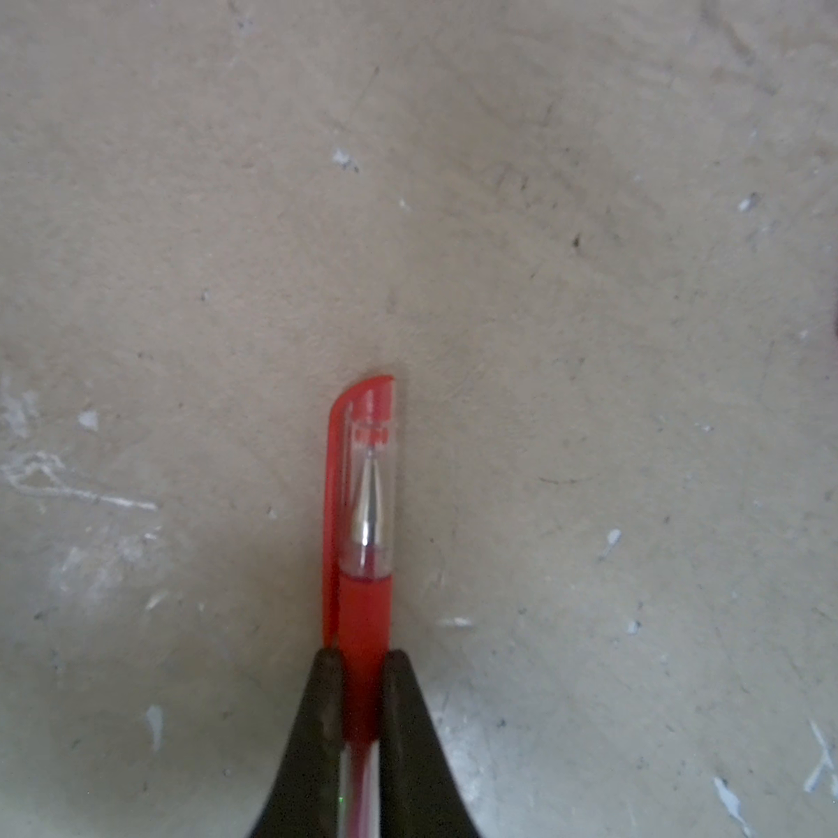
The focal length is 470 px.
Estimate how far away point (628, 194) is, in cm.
10.1
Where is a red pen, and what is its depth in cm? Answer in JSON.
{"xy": [359, 455], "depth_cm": 9.3}
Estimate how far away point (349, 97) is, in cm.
9.3
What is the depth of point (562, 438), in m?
0.101
